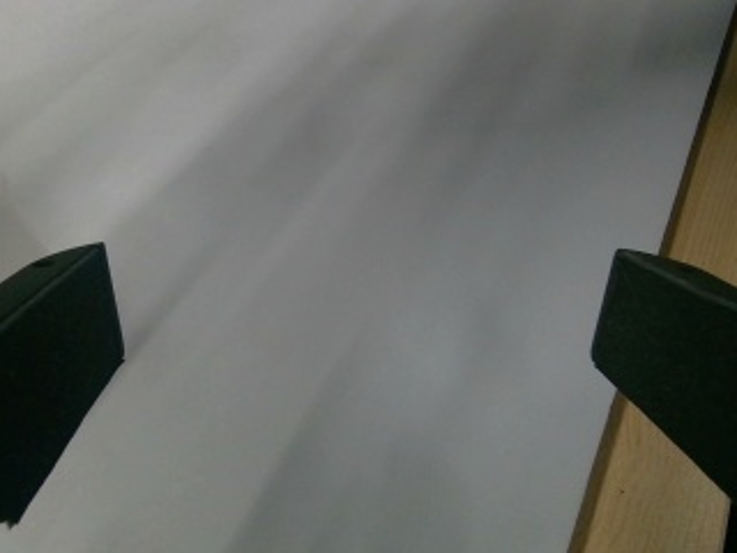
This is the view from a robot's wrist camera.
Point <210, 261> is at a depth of 7.3 inches.
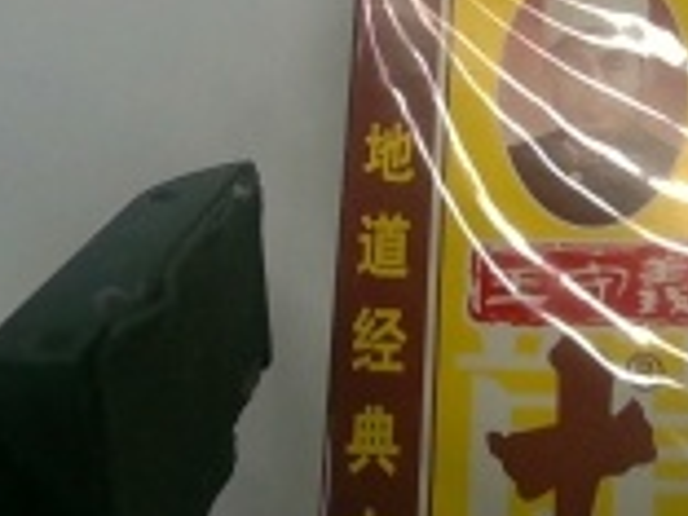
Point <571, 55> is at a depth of 4.3 inches.
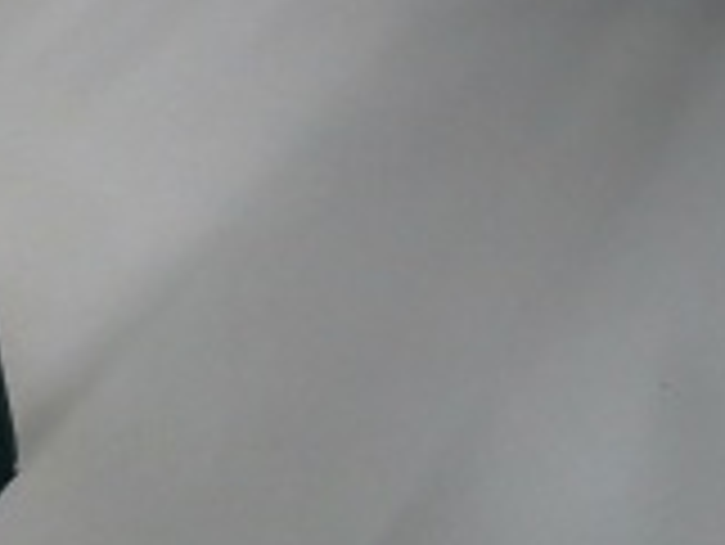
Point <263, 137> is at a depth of 8.5 inches.
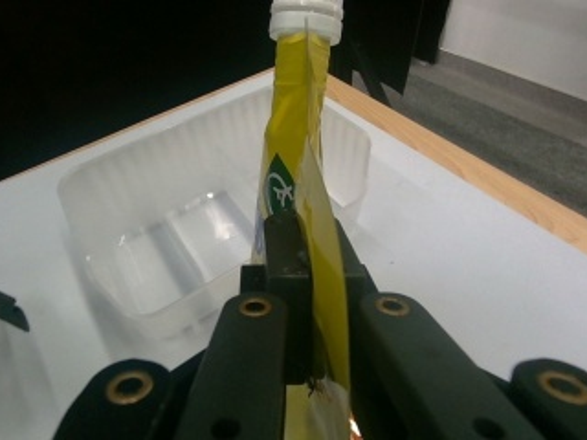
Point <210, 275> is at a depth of 13.9 inches.
